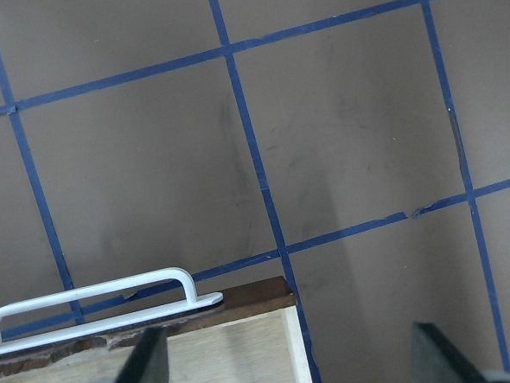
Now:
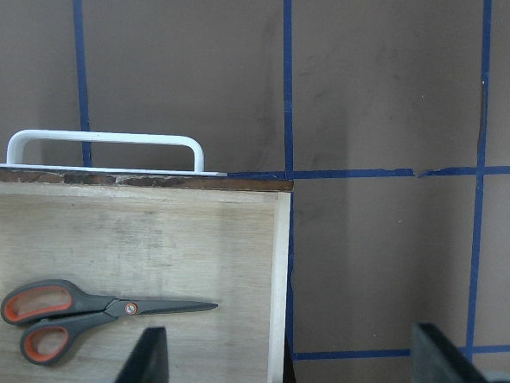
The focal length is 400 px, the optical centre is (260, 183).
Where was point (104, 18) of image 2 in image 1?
[53, 145]
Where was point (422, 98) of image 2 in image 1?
[394, 141]
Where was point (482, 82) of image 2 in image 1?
[448, 109]
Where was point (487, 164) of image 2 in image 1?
[475, 187]
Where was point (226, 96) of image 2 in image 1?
[198, 190]
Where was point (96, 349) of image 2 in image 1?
out of view
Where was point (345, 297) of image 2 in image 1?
[372, 358]
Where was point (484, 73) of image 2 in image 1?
[447, 100]
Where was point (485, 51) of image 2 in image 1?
[442, 79]
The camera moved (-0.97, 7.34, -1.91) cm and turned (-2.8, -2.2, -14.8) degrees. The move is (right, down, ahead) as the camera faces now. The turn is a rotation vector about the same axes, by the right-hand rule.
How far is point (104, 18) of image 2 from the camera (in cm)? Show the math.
Same point in image 1: (53, 145)
Lens distortion: small
Without the rotation = (53, 145) rotated by (2.8, 2.2, 14.8) degrees = (89, 77)
Shift in y = 77 − 18 = 59 px
Pixels from centre = 77 − 183 = -106 px
Depth = (focal length × move down − pixels from centre × move ahead) / shift = (400 × 7.34 − (-106) × (-1.91)) / 59 = (2936 − 202.46) / 59 = 2733.54 / 59 = 46.3 cm
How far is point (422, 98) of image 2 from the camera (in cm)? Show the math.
Same point in image 1: (394, 141)
Lens distortion: small
Without the rotation = (394, 141) rotated by (2.8, 2.2, 14.8) degrees = (421, 159)
Shift in y = 159 − 98 = 61 px
Pixels from centre = 159 − 183 = -24 px
Depth = (focal length × move down − pixels from centre × move ahead) / shift = (400 × 7.34 − (-24) × (-1.91)) / 61 = (2936 − 45.84) / 61 = 2890.16 / 61 = 47.4 cm
